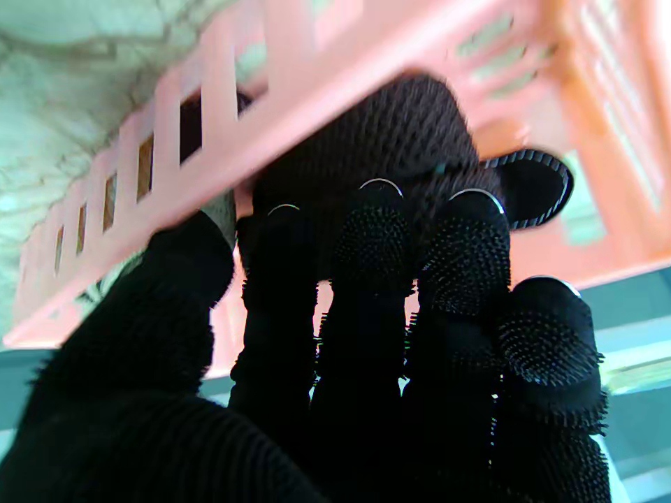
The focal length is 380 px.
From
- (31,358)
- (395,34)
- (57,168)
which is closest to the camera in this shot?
(395,34)

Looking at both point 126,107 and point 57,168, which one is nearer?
point 126,107

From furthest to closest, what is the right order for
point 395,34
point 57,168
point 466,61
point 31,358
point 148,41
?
1. point 31,358
2. point 57,168
3. point 466,61
4. point 148,41
5. point 395,34

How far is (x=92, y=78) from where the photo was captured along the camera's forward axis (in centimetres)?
11.8

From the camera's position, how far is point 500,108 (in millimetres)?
154

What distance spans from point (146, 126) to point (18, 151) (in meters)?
0.057

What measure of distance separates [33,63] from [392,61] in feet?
0.343

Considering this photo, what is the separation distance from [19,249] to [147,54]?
162 millimetres

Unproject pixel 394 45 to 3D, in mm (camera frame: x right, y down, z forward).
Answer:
(10, -36, 67)

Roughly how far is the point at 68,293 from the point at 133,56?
0.085 m

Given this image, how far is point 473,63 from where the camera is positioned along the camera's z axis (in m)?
0.131

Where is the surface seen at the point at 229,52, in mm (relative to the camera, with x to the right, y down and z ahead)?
(-27, -51, 100)

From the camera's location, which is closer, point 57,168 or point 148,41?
point 148,41

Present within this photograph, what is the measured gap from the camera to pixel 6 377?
0.400m

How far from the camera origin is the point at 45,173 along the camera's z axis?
0.509ft

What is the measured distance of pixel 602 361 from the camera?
0.485m

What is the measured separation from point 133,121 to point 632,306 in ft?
2.045

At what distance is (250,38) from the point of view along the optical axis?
101 mm

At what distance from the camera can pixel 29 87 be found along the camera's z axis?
0.117 m

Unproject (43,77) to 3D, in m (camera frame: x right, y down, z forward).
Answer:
(-0.085, -0.050, 0.115)

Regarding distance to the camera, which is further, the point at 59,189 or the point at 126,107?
the point at 59,189

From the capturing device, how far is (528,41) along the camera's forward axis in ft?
0.414

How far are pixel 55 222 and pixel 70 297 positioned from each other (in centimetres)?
4.8
